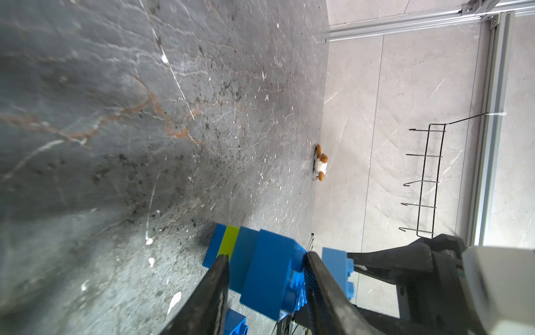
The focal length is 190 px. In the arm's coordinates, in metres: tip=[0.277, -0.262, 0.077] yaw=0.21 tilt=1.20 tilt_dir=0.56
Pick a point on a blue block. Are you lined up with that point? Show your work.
Blue block: at (214, 247)
Going straight down, the gripper lands at: (174, 239)
Gap right in the image ≈ 0.031 m
Gap up in the image ≈ -0.021 m
Image right, in the arm's axes = (cos(yaw), sin(yaw)) = (cos(0.21), sin(0.21)) = (0.978, 0.208)
Image up, in the arm's axes = (-sin(yaw), cos(yaw)) = (-0.208, 0.978)
Move = gap right × image right + gap up × image up = 0.031 × (0.978, 0.208) + (-0.021) × (-0.208, 0.978) = (0.035, -0.014) m
Goal = tip + move = (0.277, -0.262) + (0.035, -0.014) = (0.312, -0.276) m
Length of the move = √(0.035² + (-0.014)²) = 0.038 m
Lined up (within 0.02 m)? 0.038 ≥ 0.02, so no
